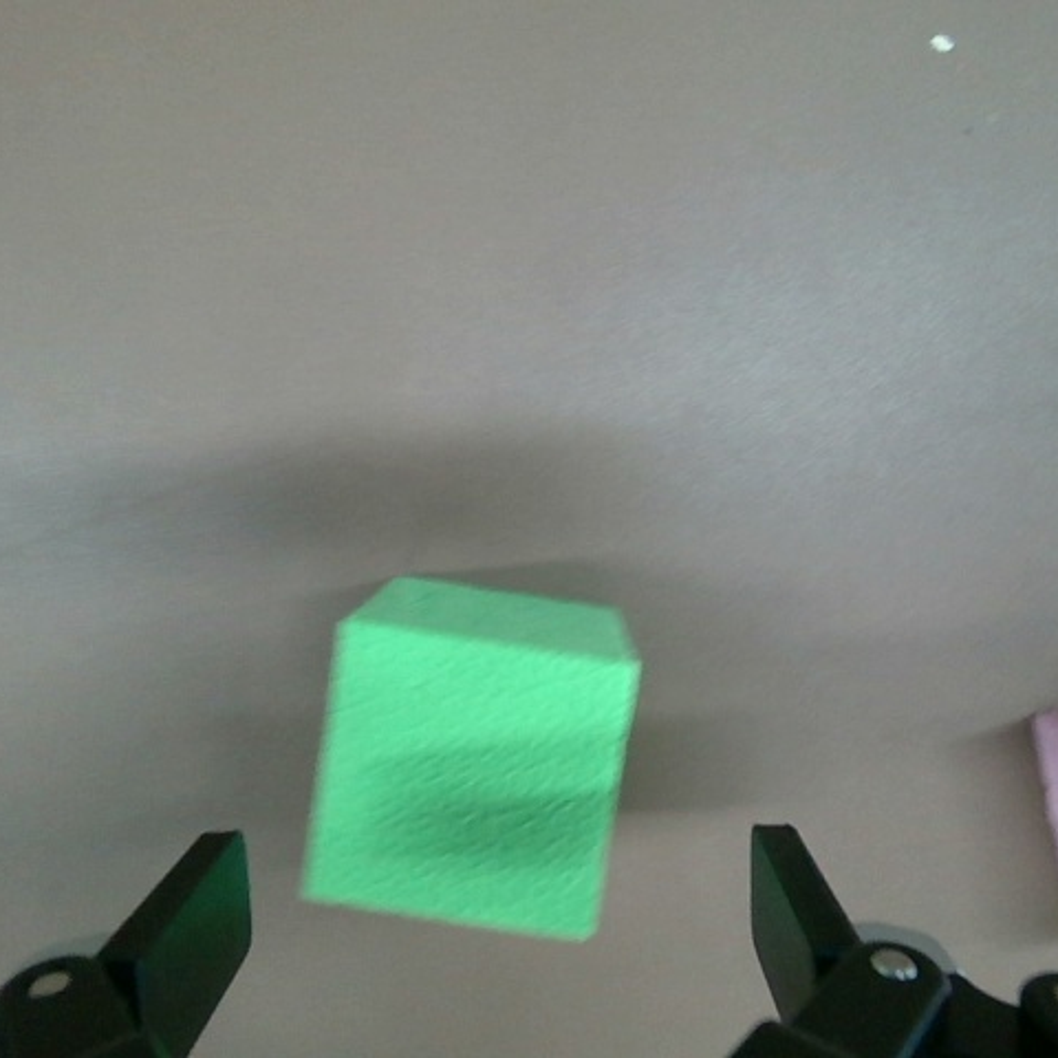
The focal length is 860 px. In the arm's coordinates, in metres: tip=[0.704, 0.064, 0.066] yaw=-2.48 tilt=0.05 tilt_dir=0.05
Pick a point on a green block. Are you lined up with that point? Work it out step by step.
Green block: at (479, 717)
Where the gripper would land: (505, 818)
Offset right in the picture ~ -0.006 m
Offset up in the picture ~ 0.022 m
Picture right, in the arm's axes = (cos(yaw), sin(yaw)) = (cos(-2.48), sin(-2.48)) = (-0.789, -0.614)
Picture up, in the arm's axes = (-sin(yaw), cos(yaw)) = (0.614, -0.789)
Move = offset right * picture right + offset up * picture up = -0.006 * (-0.789, -0.614) + 0.022 * (0.614, -0.789) = (0.018, -0.014) m
New position = tip + move = (0.704, 0.064) + (0.018, -0.014) = (0.722, 0.050) m
Length of the move = sqrt(0.018**2 + (-0.014)**2) = 0.023 m
Lined up (within 0.02 m)? 0.023 >= 0.02, so no
